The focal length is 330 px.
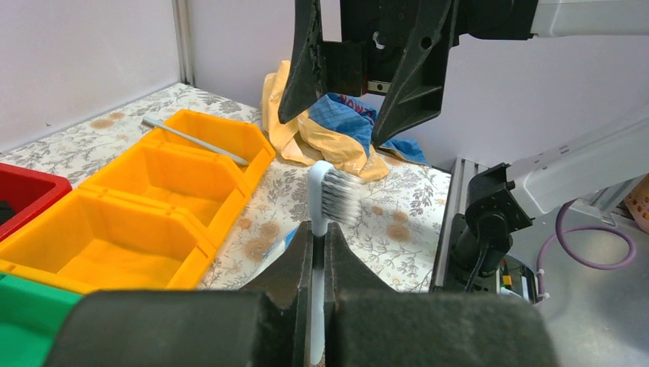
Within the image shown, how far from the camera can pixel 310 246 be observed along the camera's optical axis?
0.365 ft

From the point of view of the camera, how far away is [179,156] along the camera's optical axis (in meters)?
0.478

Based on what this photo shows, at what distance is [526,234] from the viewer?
1.868 ft

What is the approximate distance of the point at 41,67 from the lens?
57.2 cm

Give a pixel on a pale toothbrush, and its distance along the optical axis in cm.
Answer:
(327,192), 10.6 cm

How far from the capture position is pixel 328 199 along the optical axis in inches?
4.23

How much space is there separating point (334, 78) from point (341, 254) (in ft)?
0.835

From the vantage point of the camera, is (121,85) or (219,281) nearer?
(219,281)

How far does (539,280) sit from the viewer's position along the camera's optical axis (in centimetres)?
48.0

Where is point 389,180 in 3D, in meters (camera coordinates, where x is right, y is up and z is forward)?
(0.122, 0.014, 0.639)

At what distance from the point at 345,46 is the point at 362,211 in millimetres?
312

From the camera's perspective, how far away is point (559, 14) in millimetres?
277

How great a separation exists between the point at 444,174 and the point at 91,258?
61.5 centimetres

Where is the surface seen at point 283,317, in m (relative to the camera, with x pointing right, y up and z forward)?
(-0.006, -0.018, 0.044)

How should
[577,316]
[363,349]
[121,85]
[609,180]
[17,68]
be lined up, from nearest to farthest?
[363,349]
[609,180]
[577,316]
[17,68]
[121,85]

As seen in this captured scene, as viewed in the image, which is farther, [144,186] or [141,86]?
[141,86]

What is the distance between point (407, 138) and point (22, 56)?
0.735 m

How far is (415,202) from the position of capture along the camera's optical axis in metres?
0.594
